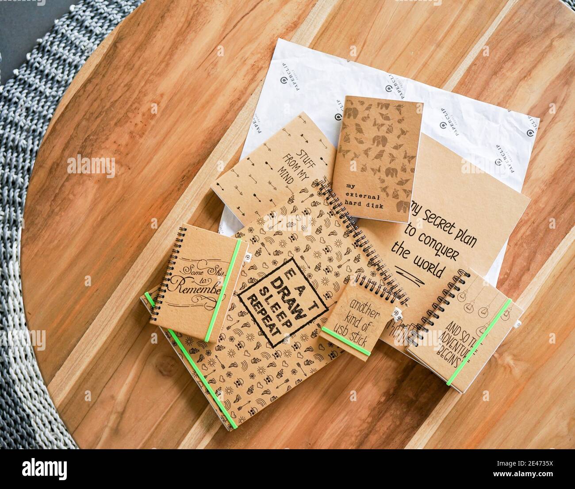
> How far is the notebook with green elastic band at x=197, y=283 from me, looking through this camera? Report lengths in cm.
75.8 cm
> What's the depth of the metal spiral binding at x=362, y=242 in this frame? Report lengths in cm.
77.8 cm
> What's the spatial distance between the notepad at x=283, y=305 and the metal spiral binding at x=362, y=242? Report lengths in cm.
14.4 cm
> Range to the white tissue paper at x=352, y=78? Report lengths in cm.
80.1 cm
